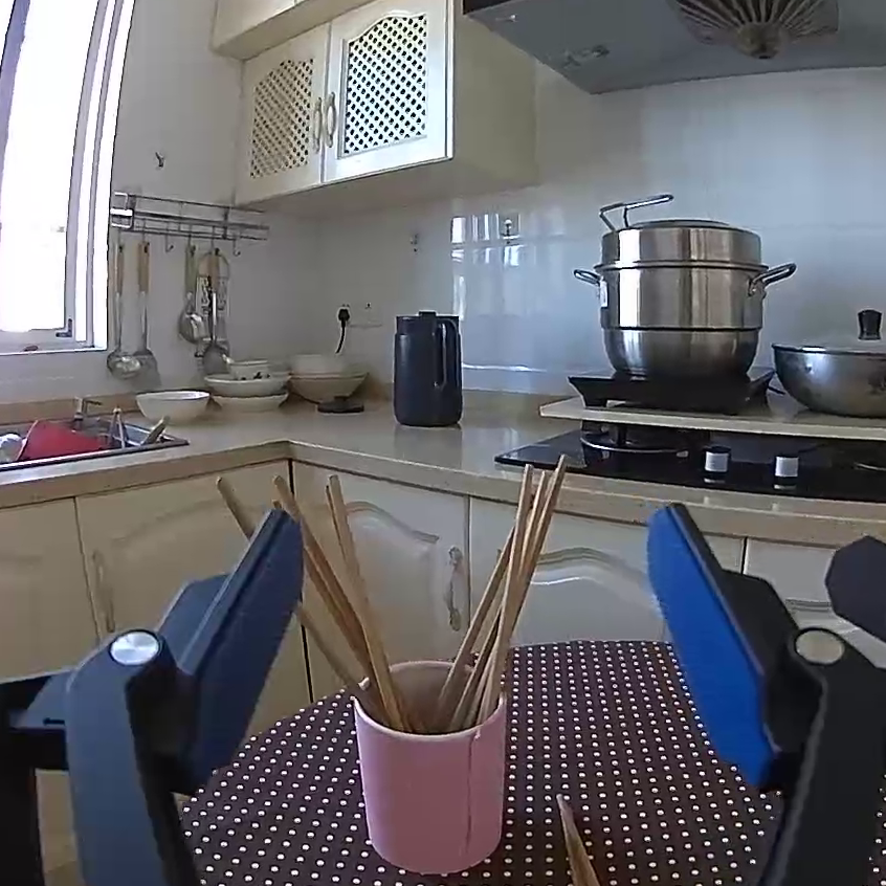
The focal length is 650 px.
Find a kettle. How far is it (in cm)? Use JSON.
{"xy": [428, 340], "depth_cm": 127.6}
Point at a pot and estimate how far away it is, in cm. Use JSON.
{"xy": [865, 378], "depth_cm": 72.8}
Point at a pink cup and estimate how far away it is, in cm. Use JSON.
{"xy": [428, 790], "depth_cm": 26.9}
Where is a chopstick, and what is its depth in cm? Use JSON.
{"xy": [569, 823], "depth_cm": 30.8}
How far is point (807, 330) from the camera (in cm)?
114.2
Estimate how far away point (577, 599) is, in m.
0.819
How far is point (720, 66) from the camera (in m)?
1.144
